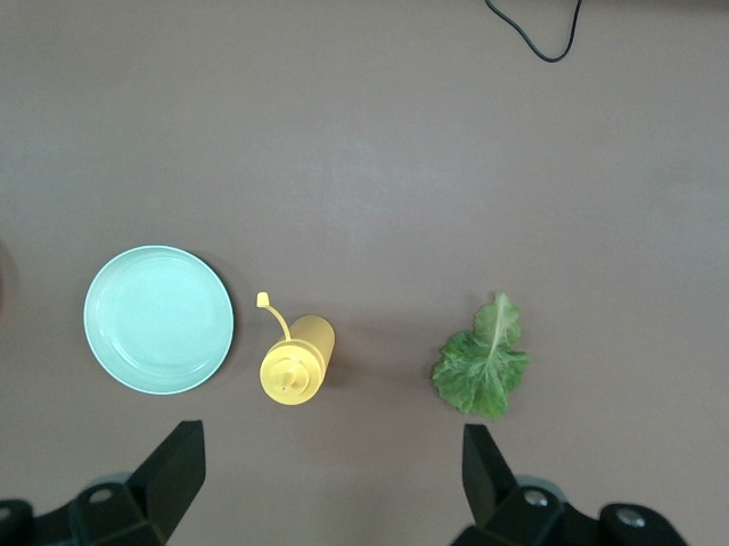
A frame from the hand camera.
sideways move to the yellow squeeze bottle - left by 6 cm
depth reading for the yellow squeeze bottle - 43 cm
